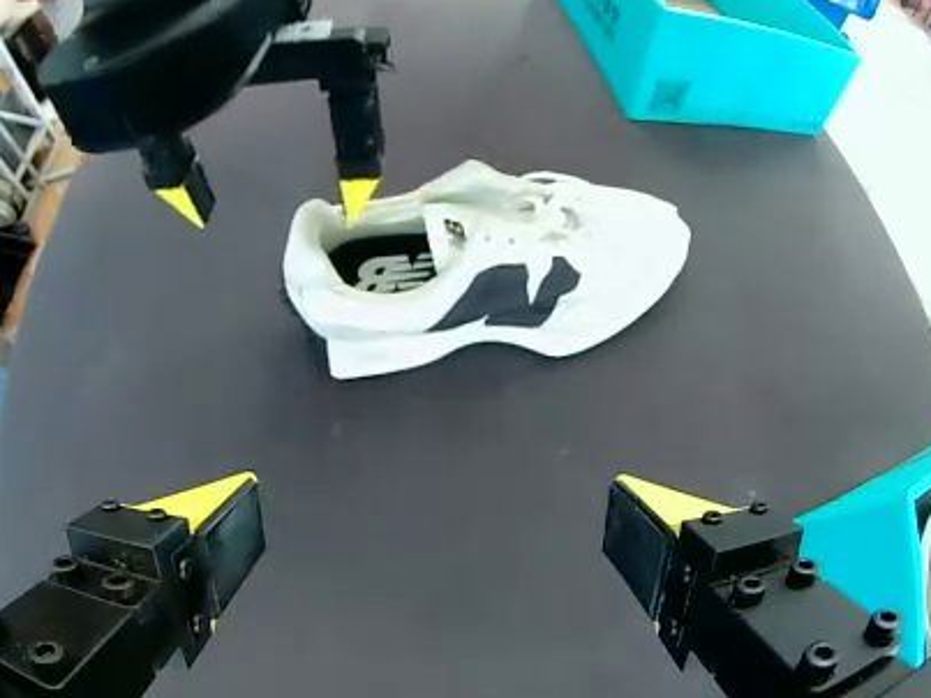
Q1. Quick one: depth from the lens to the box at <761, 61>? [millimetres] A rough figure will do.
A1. 373

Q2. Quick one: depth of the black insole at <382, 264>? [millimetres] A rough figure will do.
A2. 324

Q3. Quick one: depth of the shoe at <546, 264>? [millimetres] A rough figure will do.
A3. 287

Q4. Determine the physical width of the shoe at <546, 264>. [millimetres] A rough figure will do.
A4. 117

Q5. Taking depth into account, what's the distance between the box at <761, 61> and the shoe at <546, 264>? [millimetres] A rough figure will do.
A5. 364

